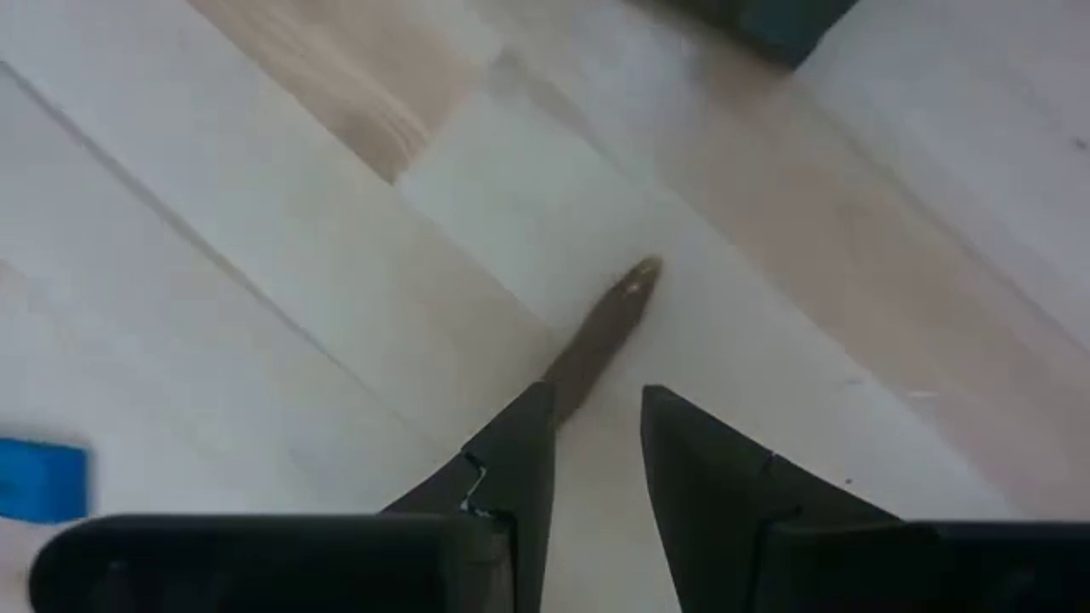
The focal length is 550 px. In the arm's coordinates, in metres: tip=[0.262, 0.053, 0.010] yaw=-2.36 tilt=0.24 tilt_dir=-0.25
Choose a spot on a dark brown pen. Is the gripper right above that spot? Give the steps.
Dark brown pen: pixel (600, 338)
Where the gripper would land: (602, 370)
Gap right in the image ≈ -0.001 m
Gap up in the image ≈ 0.008 m
Image right, in the arm's axes = (cos(yaw), sin(yaw)) = (cos(-2.36), sin(-2.36)) = (-0.710, -0.704)
Image up, in the arm's axes = (-sin(yaw), cos(yaw)) = (0.704, -0.710)
Move = gap right · image right + gap up · image up = -0.001 · (-0.710, -0.704) + 0.008 · (0.704, -0.710) = (0.006, -0.005) m
New position = tip + move = (0.262, 0.053) + (0.006, -0.005) = (0.268, 0.048) m
Length of the move = √(0.006² + (-0.005)²) = 0.008 m
Lined up (within 0.02 m)? 0.008 < 0.02, so yes
